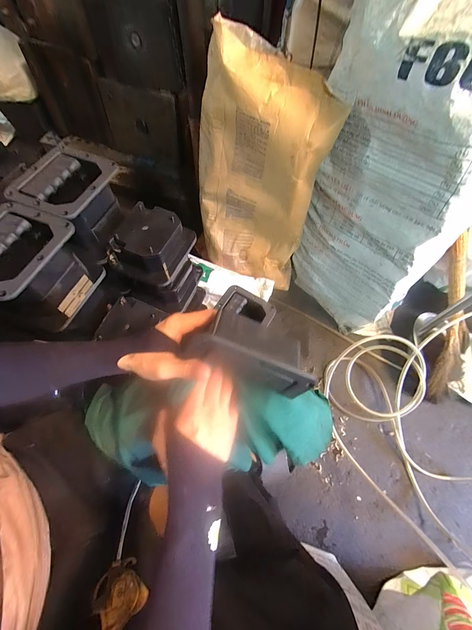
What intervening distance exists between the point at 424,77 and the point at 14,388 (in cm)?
74.6

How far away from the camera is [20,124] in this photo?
4.155 ft

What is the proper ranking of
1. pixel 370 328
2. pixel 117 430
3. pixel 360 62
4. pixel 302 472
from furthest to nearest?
pixel 370 328
pixel 302 472
pixel 360 62
pixel 117 430

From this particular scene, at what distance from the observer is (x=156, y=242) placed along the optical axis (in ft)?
1.59

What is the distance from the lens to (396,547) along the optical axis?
68.9cm

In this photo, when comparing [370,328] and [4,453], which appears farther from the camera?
[370,328]

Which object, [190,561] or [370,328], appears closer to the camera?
[190,561]

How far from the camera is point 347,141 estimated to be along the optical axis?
57.3cm

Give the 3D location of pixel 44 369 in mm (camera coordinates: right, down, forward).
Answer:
(-249, 70, 329)

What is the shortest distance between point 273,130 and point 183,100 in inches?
30.94

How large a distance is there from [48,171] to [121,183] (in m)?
0.88

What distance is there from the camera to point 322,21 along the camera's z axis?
0.60 metres

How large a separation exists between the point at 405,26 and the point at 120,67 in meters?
1.13

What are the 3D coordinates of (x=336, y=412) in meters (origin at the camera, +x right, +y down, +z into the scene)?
(0.320, 0.310, 0.809)

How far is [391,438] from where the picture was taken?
2.579 feet

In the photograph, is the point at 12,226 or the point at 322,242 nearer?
the point at 12,226

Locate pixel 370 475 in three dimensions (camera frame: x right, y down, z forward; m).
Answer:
(0.391, 0.465, 0.737)

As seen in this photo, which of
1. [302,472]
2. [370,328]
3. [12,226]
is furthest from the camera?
[370,328]

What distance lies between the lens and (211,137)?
0.64 meters

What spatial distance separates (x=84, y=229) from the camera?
485 mm

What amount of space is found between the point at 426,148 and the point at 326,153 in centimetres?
19.5

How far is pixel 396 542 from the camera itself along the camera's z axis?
0.69m

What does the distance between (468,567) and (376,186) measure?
0.95 meters
